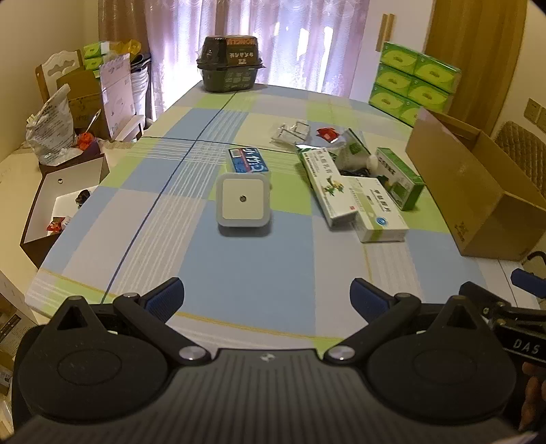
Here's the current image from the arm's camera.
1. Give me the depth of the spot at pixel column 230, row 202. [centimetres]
29.3 cm
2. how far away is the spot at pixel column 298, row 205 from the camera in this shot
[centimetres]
35.8 cm
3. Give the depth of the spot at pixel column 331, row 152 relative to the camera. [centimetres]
39.6 cm
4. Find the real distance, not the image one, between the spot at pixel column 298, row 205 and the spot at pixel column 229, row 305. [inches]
7.0 in
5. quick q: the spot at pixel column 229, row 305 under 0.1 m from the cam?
no
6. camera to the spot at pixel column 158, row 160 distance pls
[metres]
0.409 m
